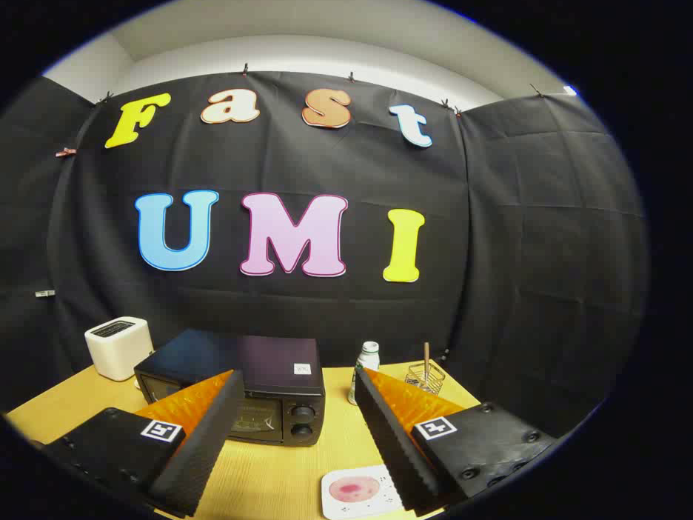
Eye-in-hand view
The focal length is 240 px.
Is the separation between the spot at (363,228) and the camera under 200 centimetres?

Yes.

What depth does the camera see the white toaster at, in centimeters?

About 36.6 centimetres.

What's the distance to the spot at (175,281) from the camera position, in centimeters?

About 67.8 centimetres.

